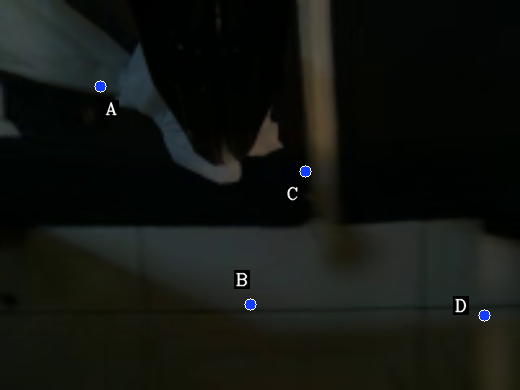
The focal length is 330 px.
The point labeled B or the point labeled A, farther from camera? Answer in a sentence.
Between the point labeled B and the point labeled A, the one lying at greater depth is the point labeled B.

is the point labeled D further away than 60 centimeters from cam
yes

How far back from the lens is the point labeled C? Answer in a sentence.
Looking through the camera, the point labeled C is about 65.4 centimeters away.

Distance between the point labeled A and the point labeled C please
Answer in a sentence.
distance from the point labeled A to the point labeled C is roughly 55.9 centimeters

